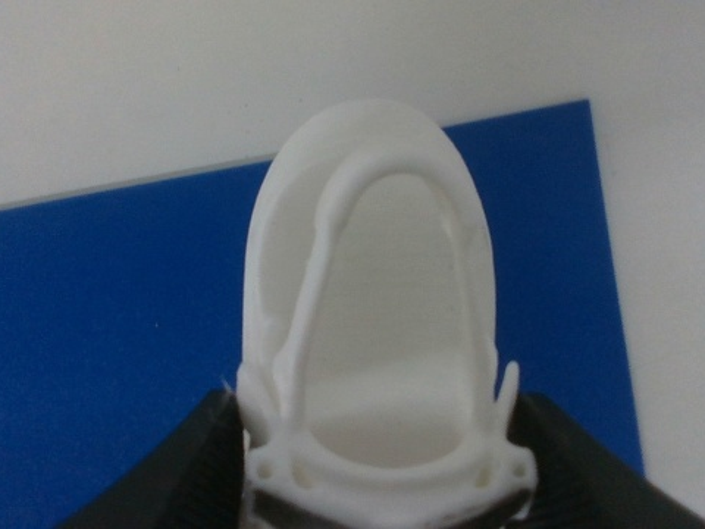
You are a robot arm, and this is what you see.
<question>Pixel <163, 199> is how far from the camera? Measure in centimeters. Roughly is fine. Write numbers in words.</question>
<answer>Seventeen centimetres</answer>
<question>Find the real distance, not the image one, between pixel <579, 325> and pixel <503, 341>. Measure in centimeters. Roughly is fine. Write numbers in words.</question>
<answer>Two centimetres</answer>
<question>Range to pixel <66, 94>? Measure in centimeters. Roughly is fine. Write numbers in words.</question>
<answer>Seventeen centimetres</answer>
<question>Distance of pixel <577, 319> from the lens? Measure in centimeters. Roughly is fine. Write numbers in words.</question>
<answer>Eighteen centimetres</answer>
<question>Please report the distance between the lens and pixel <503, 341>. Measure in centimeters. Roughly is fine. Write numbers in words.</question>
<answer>Eighteen centimetres</answer>
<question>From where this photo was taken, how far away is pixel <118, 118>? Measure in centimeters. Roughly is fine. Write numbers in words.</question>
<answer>Seventeen centimetres</answer>
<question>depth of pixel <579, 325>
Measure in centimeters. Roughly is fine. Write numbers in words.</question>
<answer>Eighteen centimetres</answer>
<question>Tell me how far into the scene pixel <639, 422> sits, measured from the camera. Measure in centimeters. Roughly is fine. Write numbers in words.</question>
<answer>Eighteen centimetres</answer>
